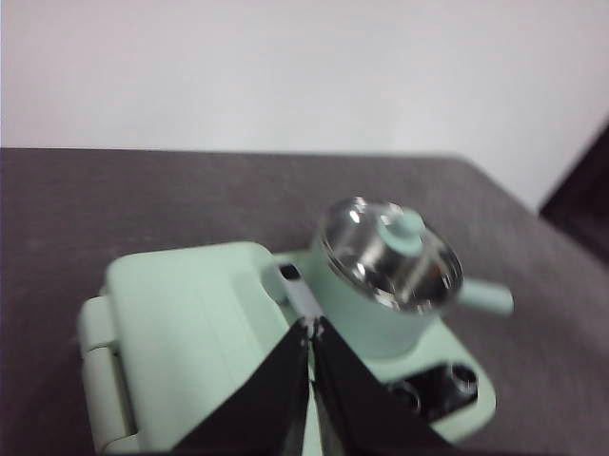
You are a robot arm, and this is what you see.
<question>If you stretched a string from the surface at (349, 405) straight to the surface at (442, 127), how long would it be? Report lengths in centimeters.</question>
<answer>102.1 cm</answer>
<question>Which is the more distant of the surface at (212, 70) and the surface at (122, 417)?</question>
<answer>the surface at (212, 70)</answer>
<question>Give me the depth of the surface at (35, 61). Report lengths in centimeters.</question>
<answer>55.1 cm</answer>
